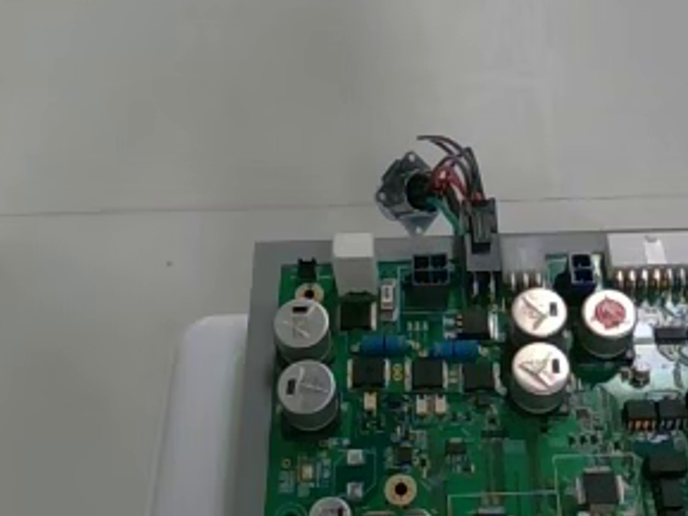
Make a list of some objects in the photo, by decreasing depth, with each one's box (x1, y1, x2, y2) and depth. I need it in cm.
1. wire connector: [462, 197, 502, 281], 31.4 cm
2. blue plastic part: [567, 254, 598, 297], 31.0 cm
3. blue plastic part: [359, 333, 409, 357], 30.7 cm
4. blue plastic part: [431, 338, 479, 361], 30.6 cm

